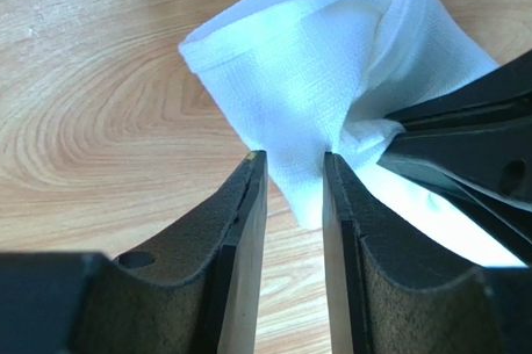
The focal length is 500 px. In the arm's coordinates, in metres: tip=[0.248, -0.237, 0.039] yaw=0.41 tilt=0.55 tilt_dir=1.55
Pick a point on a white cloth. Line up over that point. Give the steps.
White cloth: at (339, 45)
Going straight down, the gripper lands at: (291, 158)
Offset right in the image ≈ 0.016 m
Offset up in the image ≈ 0.034 m
Image right, in the arm's axes = (cos(yaw), sin(yaw)) = (cos(0.41), sin(0.41)) = (0.917, 0.399)
Image up, in the arm's axes = (-sin(yaw), cos(yaw)) = (-0.399, 0.917)
Move = offset right × image right + offset up × image up = 0.016 × (0.917, 0.399) + 0.034 × (-0.399, 0.917) = (0.001, 0.038) m
New position = tip + move = (0.248, -0.237) + (0.001, 0.038) = (0.249, -0.199) m
Distance to move = √(0.001² + 0.038²) = 0.038 m
Lined up before moving (within 0.02 m)? 0.038 ≥ 0.02, so no
